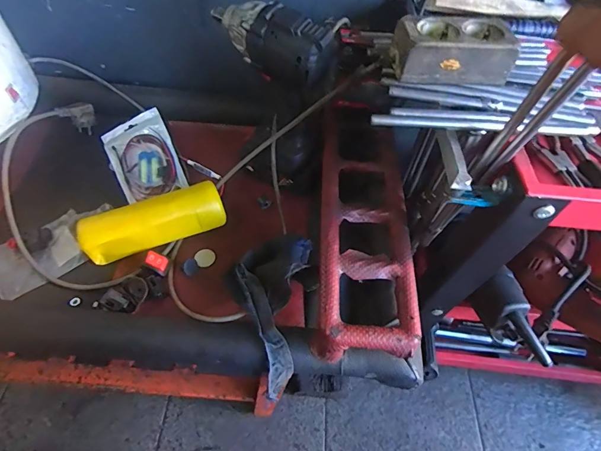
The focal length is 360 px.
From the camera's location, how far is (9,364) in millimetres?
558

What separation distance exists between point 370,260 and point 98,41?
544 mm

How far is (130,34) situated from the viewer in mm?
567

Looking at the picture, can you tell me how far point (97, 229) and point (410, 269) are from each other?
0.364m

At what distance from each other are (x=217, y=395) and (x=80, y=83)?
54.6 cm

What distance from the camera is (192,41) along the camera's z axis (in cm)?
56.0

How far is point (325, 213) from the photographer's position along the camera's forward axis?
0.434 metres

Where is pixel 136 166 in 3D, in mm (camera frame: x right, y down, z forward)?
(-249, -89, 554)

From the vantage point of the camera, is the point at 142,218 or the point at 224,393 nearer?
the point at 142,218

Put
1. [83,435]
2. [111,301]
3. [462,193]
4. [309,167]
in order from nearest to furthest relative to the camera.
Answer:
[462,193]
[111,301]
[309,167]
[83,435]

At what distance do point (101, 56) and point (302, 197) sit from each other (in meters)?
0.408

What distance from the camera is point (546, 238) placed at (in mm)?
508

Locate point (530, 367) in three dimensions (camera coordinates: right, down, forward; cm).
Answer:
(42.5, 26.2, 67.5)

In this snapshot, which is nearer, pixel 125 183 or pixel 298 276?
pixel 298 276

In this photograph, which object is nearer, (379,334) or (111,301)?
(379,334)

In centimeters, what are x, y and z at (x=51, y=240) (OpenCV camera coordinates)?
(-32.5, 1.9, 47.6)

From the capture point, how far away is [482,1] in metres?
0.454

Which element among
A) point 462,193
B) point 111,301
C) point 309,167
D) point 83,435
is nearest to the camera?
point 462,193

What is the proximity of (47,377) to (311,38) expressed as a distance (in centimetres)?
60.8

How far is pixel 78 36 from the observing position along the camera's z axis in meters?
0.568

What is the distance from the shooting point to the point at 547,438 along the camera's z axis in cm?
68.5

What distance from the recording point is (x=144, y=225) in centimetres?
43.9

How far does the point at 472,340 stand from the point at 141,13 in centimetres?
80.6
